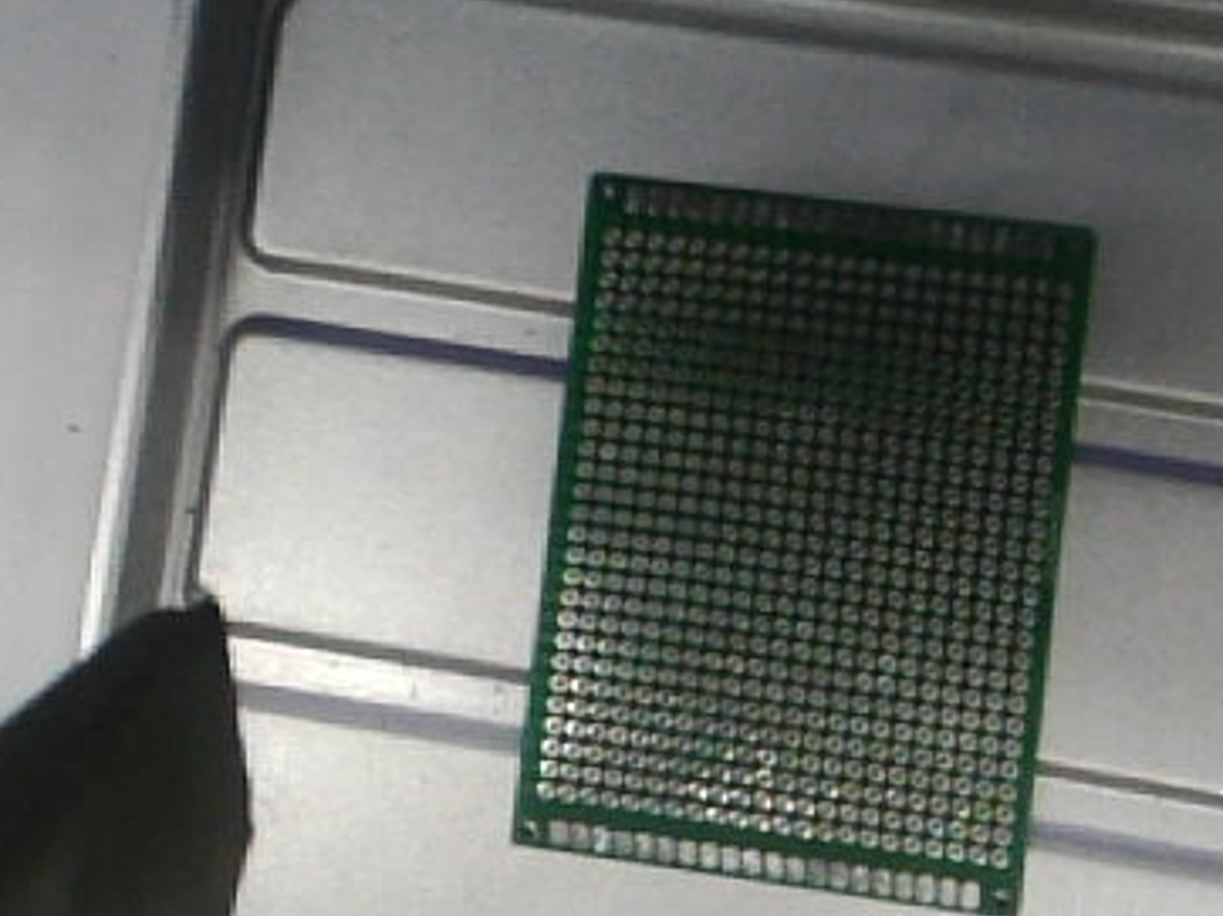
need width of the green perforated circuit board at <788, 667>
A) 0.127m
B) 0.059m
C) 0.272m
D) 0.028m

B)

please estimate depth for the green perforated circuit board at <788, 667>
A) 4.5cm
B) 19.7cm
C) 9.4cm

B)

